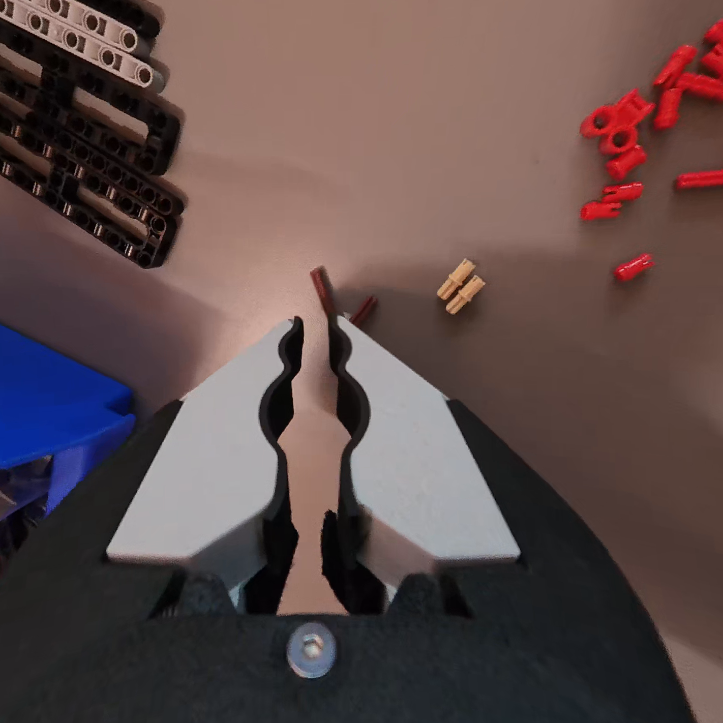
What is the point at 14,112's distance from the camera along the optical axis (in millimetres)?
157

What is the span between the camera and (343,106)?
0.476 ft

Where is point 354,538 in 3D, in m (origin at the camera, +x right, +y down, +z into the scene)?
(-0.002, 0.031, 0.072)

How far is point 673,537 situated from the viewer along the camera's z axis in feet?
0.575

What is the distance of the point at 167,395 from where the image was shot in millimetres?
188

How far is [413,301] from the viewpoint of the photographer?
0.531 feet

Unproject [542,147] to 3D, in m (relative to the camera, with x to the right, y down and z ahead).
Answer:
(0.057, -0.070, 0.143)

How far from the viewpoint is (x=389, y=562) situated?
0.069 metres

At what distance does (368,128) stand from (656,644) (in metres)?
0.153

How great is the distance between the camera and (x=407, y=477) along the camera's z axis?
0.254 ft

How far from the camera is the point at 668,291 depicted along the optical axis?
15.1 centimetres

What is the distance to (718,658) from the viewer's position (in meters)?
0.188

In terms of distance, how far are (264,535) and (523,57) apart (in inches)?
6.18

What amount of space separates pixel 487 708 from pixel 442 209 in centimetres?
14.0

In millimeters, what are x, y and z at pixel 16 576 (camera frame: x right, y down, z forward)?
(-51, 32, 54)

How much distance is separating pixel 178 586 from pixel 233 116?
0.517ft

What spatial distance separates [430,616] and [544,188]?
0.457ft

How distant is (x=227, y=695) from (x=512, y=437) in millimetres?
148
